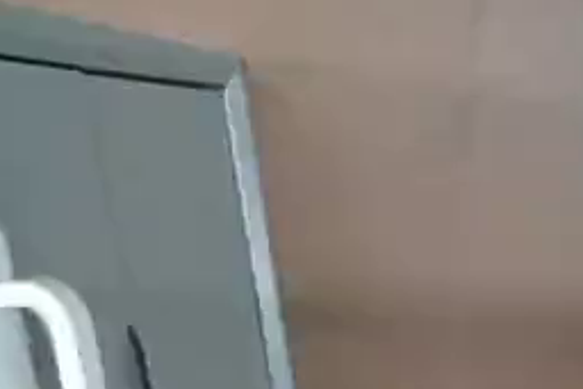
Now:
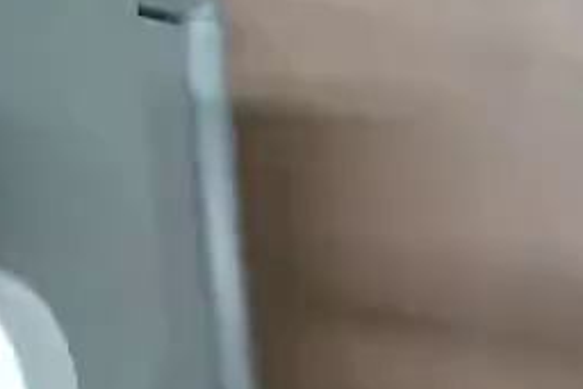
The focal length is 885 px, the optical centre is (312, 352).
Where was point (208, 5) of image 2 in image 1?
[236, 74]
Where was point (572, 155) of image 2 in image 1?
[519, 166]
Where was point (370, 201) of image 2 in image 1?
[373, 211]
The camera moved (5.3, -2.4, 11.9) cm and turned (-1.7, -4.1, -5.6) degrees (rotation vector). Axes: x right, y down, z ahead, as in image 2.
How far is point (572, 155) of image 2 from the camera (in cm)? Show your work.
Match in image 1: (519, 166)
Lens distortion: small
Corrected for the turn = (519, 166) rotated by (1.7, 4.1, 5.6) degrees = (608, 159)
Shift in x = 608 − 572 = 36 px
Pixels from centre = 608 − 312 = 296 px
Depth = (focal length × move right − pixels from centre × move ahead) / shift = (885 × 5.3 − 296 × 11.9) / 36 = (4690.5 − 3522.4) / 36 = 1168.1 / 36 = 32.4 cm
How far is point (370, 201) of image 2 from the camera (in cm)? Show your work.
Match in image 1: (373, 211)
Lens distortion: small
Corrected for the turn = (373, 211) rotated by (1.7, 4.1, 5.6) degrees = (452, 193)
Shift in x = 452 − 370 = 82 px
Pixels from centre = 452 − 312 = 140 px
Depth = (focal length × move right − pixels from centre × move ahead) / shift = (885 × 5.3 − 140 × 11.9) / 82 = (4690.5 − 1666) / 82 = 3024.5 / 82 = 36.9 cm
